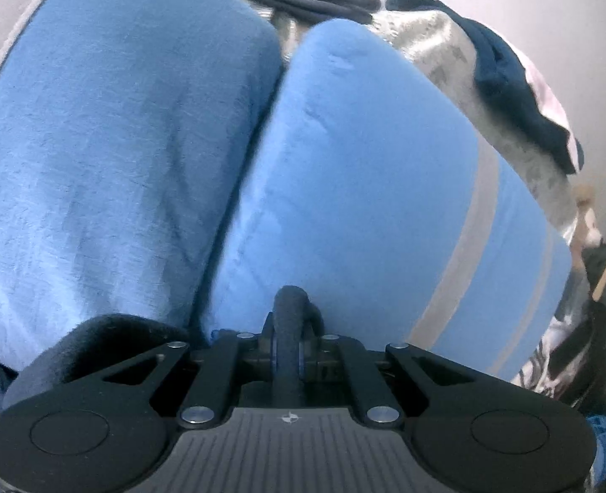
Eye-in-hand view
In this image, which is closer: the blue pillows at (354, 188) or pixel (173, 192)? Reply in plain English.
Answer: That's pixel (173, 192).
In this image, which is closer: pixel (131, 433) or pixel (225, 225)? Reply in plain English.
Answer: That's pixel (131, 433).
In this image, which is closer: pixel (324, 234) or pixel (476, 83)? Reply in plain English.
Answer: That's pixel (324, 234).
